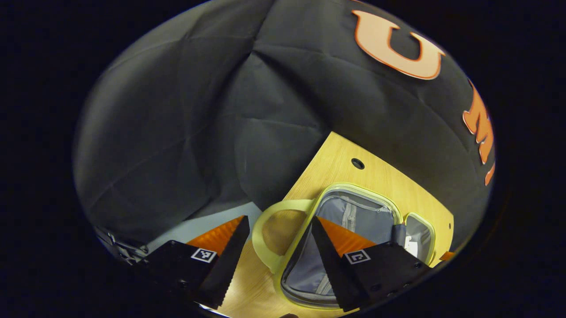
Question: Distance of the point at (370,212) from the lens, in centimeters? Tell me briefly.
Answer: The point at (370,212) sits 24.7 cm from the camera.

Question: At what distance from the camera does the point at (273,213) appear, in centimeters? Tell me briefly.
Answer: The range from the camera to the point at (273,213) is 21.6 cm.

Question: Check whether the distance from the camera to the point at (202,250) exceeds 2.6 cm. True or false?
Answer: true

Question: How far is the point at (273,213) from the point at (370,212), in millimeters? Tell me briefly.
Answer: The 3D distance between the point at (273,213) and the point at (370,212) comes to 212 mm.

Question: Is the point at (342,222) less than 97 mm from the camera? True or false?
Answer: false

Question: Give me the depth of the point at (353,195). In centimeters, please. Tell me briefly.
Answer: The point at (353,195) appears at a camera distance of 26.9 cm.

